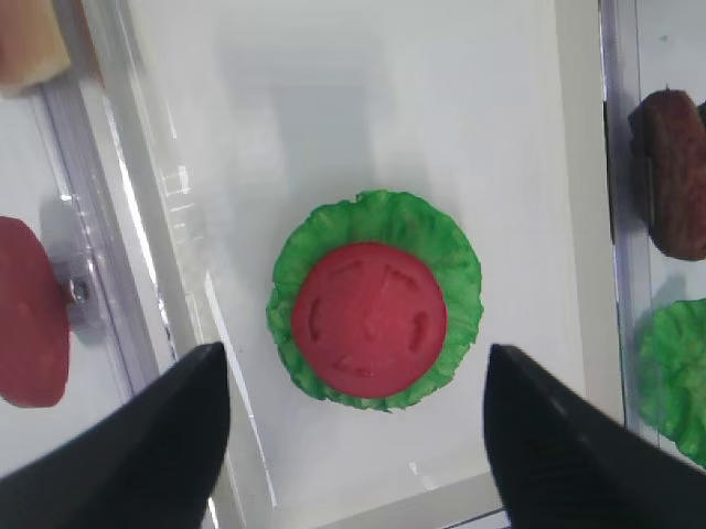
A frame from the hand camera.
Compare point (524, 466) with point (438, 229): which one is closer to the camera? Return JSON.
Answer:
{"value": "point (524, 466)"}
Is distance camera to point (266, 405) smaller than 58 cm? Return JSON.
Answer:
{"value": true}
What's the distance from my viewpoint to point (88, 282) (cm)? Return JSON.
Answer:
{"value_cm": 26.9}
